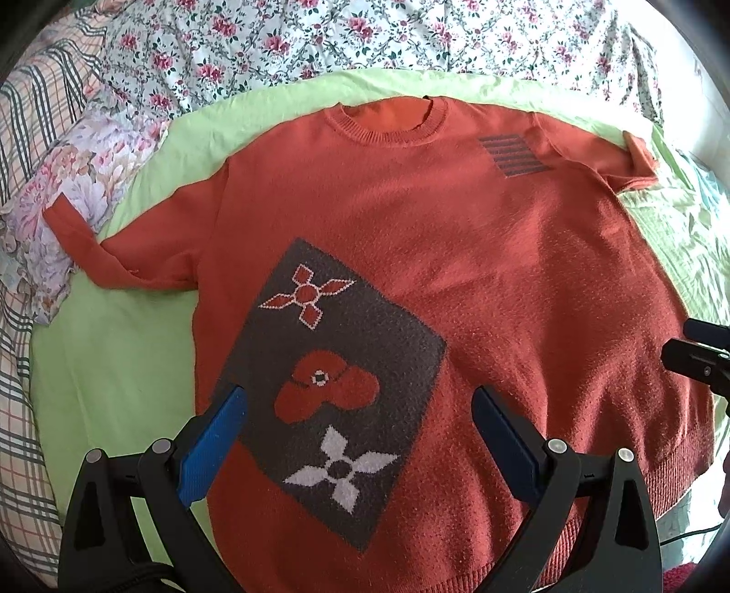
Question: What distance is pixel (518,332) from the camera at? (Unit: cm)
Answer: 18.8 cm, roughly.

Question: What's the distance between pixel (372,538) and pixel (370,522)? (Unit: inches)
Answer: It comes to 0.4 in.

